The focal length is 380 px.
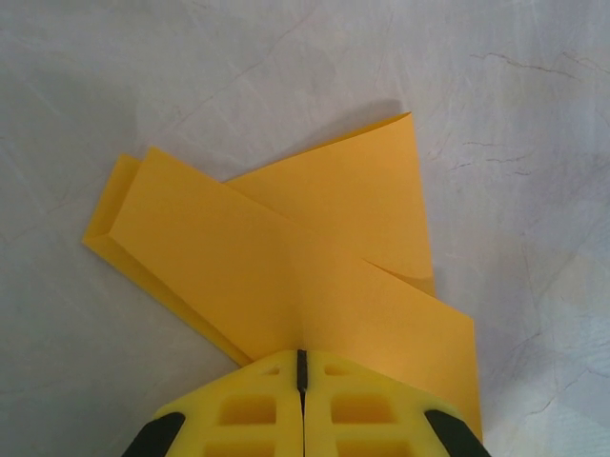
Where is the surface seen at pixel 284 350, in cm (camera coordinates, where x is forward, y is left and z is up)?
(8.8, 0.4, -2.8)

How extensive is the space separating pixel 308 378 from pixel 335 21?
0.08m

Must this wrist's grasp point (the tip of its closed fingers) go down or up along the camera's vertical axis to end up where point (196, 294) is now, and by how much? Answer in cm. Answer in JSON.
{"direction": "up", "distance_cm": 2.2}

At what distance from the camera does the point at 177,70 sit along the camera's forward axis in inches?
2.62

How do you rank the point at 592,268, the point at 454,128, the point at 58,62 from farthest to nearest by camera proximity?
the point at 592,268, the point at 454,128, the point at 58,62

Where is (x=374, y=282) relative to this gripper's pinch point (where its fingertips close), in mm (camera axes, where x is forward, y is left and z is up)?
(7, -19, 21)

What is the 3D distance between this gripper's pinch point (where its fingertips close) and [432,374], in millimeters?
53

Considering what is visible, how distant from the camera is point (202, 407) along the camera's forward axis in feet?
0.21

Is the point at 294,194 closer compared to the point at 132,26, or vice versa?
the point at 132,26

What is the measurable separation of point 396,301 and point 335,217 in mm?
33

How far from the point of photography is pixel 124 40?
0.06 meters

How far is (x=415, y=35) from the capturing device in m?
0.10

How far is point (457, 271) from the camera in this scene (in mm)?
126

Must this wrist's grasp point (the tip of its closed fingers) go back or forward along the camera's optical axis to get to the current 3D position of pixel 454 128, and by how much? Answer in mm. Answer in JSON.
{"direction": "forward", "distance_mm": 18}

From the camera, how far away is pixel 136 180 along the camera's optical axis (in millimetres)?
65

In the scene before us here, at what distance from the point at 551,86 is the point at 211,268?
0.14 metres

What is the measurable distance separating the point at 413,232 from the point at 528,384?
128 millimetres

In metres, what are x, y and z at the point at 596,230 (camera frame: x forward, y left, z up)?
(0.185, -0.148, -0.001)

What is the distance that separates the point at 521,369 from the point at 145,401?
166mm

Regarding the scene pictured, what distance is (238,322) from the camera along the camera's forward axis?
0.08 m

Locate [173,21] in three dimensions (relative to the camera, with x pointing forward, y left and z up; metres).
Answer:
(0.065, 0.022, 0.036)

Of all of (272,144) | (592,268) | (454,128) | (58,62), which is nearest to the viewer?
(58,62)

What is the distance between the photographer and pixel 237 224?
0.252ft

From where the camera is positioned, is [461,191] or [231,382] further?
[461,191]

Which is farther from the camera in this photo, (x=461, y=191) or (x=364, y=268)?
(x=461, y=191)

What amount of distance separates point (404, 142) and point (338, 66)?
0.03 metres

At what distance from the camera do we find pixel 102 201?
64 mm
